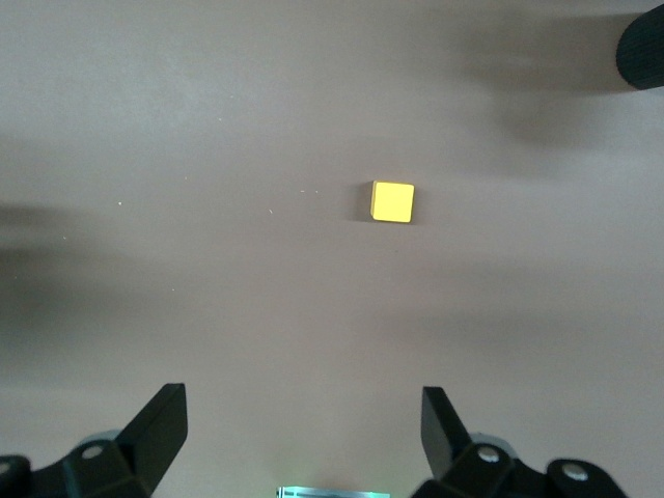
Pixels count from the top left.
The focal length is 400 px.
the block at (390,197) measured width: 5.5 cm.
the block at (390,197) depth estimate: 53.2 cm.
